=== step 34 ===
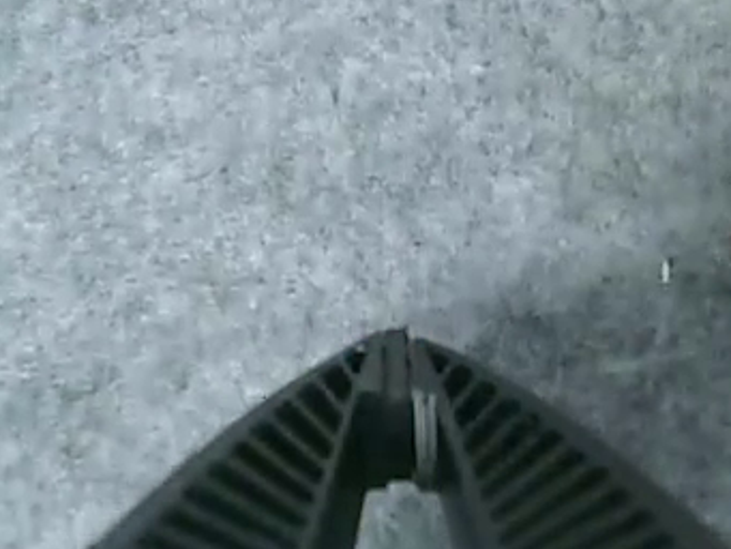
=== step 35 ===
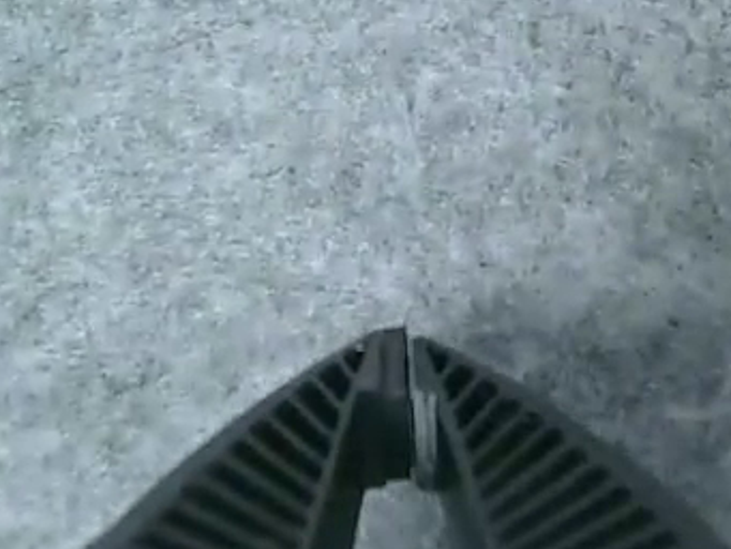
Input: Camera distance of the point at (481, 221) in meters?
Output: 0.174 metres
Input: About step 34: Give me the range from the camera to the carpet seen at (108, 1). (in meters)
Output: 0.204 metres
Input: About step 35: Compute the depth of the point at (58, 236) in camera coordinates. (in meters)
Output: 0.182 metres
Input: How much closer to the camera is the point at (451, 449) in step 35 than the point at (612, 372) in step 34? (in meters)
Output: 0.056 metres
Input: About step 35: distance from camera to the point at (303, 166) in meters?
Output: 0.181 metres
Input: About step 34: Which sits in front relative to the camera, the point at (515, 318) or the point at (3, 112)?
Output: The point at (515, 318)
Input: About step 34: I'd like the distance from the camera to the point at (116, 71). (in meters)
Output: 0.198 metres
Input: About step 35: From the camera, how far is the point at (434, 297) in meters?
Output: 0.170 metres
